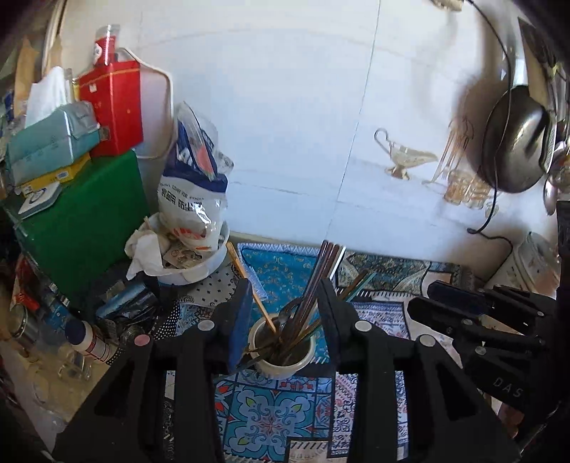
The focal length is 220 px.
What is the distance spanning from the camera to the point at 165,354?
62 millimetres

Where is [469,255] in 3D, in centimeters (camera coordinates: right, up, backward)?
(48.8, -6.8, -42.7)

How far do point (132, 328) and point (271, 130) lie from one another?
0.413 metres

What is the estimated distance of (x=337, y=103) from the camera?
29.8 cm

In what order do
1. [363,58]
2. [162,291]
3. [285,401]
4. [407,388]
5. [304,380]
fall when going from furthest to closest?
[162,291]
[304,380]
[285,401]
[363,58]
[407,388]

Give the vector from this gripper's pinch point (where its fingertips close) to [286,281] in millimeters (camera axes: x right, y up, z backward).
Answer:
(2, -77, -333)

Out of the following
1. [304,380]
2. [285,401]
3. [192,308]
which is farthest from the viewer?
[192,308]

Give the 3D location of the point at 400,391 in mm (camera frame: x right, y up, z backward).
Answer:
(213, -302, -282)

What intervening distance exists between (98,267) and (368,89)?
22.07 inches

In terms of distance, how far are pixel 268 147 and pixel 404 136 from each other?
23.9 cm

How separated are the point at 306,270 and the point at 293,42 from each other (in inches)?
17.88

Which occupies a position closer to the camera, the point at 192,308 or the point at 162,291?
the point at 162,291

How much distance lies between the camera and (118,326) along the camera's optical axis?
25.4 centimetres

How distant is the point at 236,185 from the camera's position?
0.421 m

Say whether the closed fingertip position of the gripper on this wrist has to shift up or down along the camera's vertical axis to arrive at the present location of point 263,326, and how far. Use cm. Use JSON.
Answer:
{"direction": "down", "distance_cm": 10.4}

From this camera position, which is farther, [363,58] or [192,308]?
[192,308]

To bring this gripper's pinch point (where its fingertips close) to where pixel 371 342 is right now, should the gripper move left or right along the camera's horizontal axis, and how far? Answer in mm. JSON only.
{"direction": "right", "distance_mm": 30}

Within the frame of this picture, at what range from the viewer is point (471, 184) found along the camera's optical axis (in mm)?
322

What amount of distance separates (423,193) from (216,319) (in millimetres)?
423

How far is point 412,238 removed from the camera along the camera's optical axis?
43.1cm

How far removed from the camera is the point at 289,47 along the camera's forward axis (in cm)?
25.0

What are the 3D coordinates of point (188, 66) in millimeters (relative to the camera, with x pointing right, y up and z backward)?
(-170, 286, -278)

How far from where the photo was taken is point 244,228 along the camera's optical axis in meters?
0.489

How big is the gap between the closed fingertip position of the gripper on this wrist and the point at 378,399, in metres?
0.093

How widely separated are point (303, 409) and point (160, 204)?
1.407 feet

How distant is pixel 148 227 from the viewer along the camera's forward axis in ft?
1.218

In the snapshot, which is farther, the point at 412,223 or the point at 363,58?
the point at 412,223
